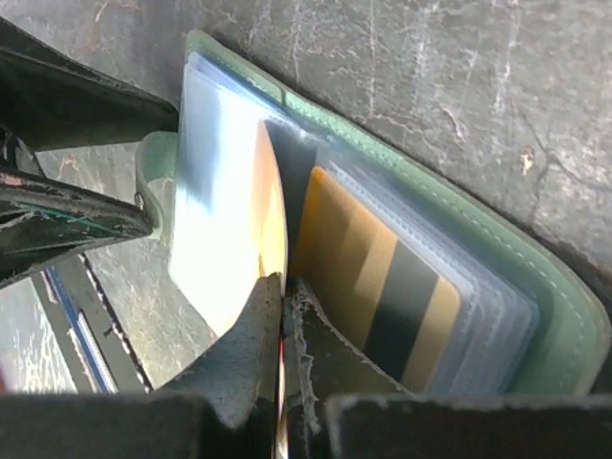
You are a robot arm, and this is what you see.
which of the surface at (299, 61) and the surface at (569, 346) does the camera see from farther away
Of the two, the surface at (299, 61) and the surface at (569, 346), the farther is the surface at (299, 61).
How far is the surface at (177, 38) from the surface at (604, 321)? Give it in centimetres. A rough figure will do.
The direct distance between the surface at (177, 38) and the surface at (604, 321) works out to 17 centimetres.
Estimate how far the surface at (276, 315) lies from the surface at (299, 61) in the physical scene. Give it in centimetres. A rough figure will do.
As the crow flies, the surface at (299, 61) to the surface at (276, 315) is 8 centimetres.
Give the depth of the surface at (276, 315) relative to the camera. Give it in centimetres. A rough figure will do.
From the lens, the surface at (276, 315) is about 12 centimetres away.
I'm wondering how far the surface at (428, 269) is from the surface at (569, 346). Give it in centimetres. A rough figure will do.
From the surface at (569, 346) to the surface at (428, 269) it is 3 centimetres.
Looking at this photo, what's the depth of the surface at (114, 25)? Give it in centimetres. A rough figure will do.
The surface at (114, 25) lies at roughly 26 centimetres from the camera.
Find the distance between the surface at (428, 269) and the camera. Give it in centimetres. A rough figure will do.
The scene depth at the surface at (428, 269) is 11 centimetres.
